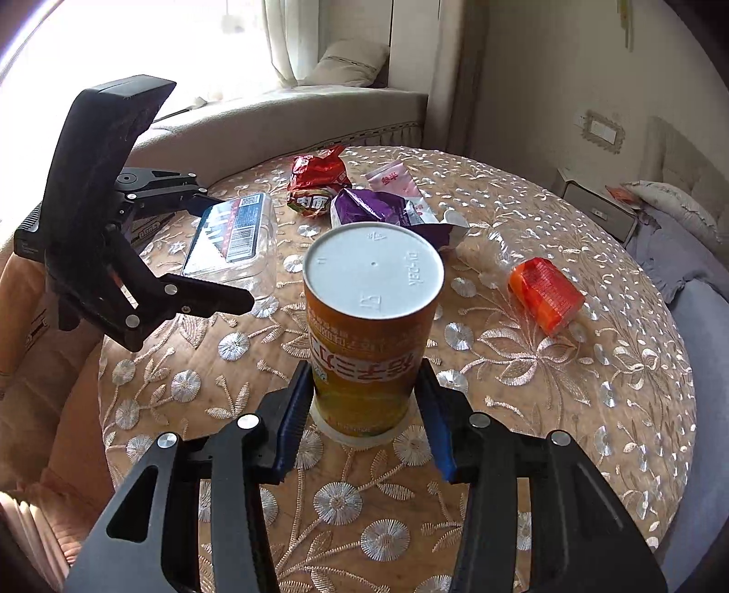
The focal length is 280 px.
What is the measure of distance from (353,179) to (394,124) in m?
0.66

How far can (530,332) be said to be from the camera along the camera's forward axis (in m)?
0.21

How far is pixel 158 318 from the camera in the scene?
0.356ft

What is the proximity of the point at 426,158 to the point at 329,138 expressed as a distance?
0.879 feet

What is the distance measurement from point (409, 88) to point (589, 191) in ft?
3.35

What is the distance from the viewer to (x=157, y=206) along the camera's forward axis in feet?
0.49

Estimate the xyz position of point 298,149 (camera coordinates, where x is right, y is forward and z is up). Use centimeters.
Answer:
(-14.5, 55.5, 32.7)

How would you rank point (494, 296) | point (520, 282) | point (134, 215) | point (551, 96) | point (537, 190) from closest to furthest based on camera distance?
1. point (134, 215)
2. point (520, 282)
3. point (494, 296)
4. point (537, 190)
5. point (551, 96)

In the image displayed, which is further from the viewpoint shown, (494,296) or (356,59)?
(356,59)

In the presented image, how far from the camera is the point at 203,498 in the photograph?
103mm

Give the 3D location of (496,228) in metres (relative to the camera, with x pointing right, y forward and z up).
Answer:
(0.170, 0.328, 0.088)

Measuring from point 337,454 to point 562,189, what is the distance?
59.86 inches

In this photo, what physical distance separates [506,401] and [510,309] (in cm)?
9.1

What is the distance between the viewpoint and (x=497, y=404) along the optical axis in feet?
0.53

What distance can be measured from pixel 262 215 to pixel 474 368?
17.5 cm

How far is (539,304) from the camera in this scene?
0.599 ft

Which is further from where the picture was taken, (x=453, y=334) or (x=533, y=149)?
(x=533, y=149)

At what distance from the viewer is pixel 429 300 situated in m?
0.07

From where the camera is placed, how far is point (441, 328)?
20.8 cm

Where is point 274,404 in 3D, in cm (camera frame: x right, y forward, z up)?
(-3.0, 8.6, -3.6)

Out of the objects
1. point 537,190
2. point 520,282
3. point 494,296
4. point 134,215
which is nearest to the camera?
point 134,215

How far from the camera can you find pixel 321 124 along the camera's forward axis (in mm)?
586

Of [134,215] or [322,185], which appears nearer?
[134,215]
